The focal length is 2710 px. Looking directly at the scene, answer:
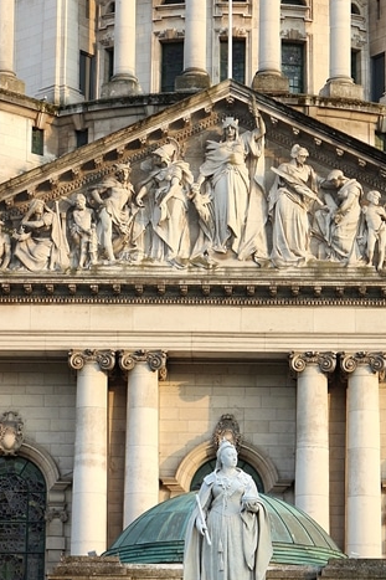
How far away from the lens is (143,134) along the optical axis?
60667mm

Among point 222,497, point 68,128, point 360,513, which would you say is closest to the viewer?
point 222,497

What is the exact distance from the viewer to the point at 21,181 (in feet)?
197

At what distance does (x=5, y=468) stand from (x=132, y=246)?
5.82 m

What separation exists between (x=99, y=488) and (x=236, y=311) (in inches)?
194

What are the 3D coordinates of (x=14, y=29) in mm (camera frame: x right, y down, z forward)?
(-4984, -7269, 75809)

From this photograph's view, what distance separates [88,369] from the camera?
59804 mm

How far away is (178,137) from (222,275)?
348 centimetres

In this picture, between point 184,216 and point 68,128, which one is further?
point 68,128

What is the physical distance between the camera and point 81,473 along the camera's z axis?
195 feet

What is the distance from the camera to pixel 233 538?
35.4 m

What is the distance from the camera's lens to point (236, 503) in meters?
35.6

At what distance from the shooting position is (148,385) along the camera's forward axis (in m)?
59.7

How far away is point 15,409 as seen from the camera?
61068 mm

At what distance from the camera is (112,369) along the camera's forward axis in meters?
60.0

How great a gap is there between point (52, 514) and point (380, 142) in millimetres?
16928

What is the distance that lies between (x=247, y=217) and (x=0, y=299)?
19.0ft

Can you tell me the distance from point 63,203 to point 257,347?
5424 mm

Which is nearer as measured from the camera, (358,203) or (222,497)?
(222,497)

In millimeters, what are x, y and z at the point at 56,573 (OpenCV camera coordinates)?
(-2432, 5039, 48261)

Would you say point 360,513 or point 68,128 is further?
point 68,128

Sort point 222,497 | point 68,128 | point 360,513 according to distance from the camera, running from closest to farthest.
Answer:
1. point 222,497
2. point 360,513
3. point 68,128

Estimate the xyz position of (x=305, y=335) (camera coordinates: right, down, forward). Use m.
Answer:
(2.49, 1.01, 59.77)
